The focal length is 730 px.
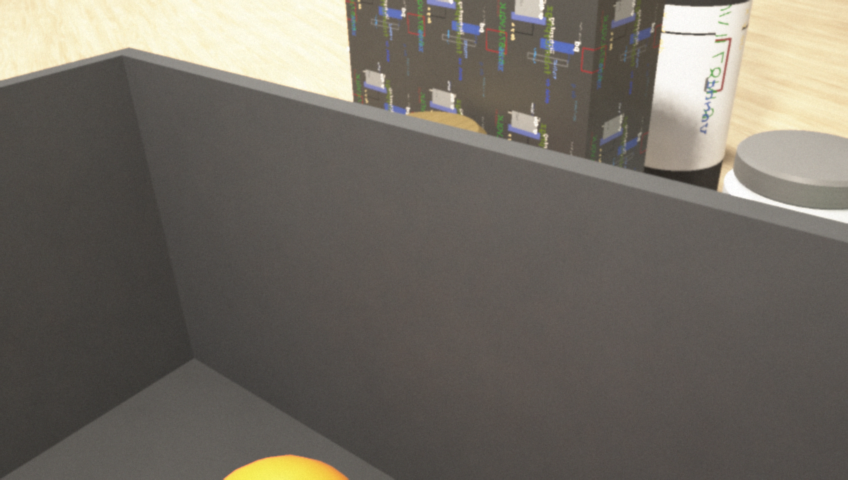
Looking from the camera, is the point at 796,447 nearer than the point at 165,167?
Yes

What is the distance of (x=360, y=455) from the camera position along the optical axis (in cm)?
33.1

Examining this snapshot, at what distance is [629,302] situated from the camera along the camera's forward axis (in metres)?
0.204

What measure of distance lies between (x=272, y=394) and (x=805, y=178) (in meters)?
0.272

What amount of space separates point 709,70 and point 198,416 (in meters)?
0.370

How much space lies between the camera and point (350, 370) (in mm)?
307

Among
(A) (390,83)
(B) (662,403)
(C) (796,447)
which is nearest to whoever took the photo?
(C) (796,447)

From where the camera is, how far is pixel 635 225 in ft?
0.632

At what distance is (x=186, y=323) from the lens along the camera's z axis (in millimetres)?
387

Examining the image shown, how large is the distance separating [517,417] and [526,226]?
0.076m

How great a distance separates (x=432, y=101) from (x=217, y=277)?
13.5cm

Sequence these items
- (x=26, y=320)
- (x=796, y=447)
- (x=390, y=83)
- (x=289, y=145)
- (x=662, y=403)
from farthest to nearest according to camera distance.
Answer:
(x=390, y=83) → (x=26, y=320) → (x=289, y=145) → (x=662, y=403) → (x=796, y=447)

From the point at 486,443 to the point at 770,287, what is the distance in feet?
0.422

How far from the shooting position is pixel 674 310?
196mm

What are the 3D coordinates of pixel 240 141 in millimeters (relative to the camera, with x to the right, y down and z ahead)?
(-73, -39, 288)

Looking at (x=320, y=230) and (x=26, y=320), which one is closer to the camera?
(x=320, y=230)

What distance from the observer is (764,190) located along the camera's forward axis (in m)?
0.349

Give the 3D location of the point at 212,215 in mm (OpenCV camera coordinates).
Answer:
(-94, -11, 325)

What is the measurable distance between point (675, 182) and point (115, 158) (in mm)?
247

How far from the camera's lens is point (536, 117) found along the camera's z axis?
32.1cm

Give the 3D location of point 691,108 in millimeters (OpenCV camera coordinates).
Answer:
(176, -87, 481)

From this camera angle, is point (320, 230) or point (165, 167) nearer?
point (320, 230)

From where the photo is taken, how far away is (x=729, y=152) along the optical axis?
2.055 feet
